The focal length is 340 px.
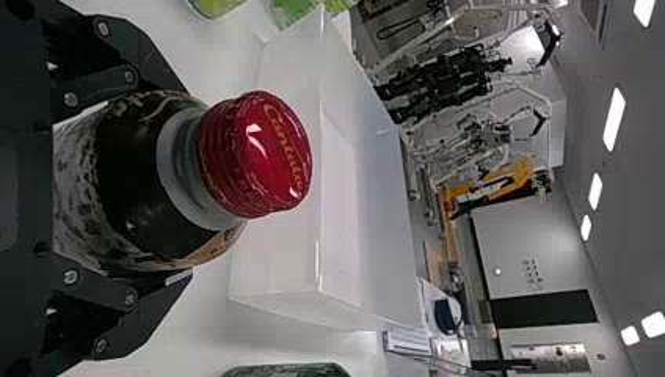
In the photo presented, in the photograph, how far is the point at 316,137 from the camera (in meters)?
0.289
